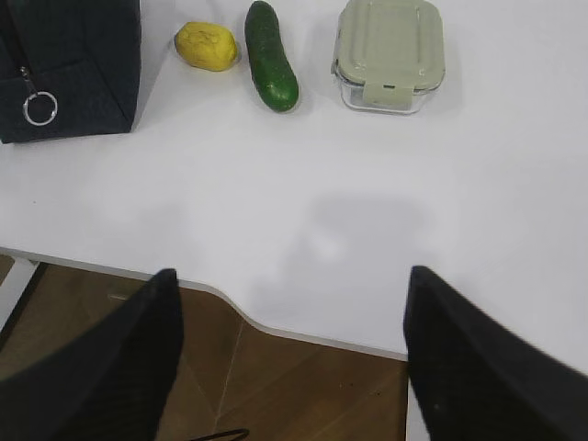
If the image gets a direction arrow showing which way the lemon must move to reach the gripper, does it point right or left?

right

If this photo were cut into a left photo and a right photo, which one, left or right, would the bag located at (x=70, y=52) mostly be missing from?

right

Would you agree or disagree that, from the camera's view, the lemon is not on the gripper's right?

agree

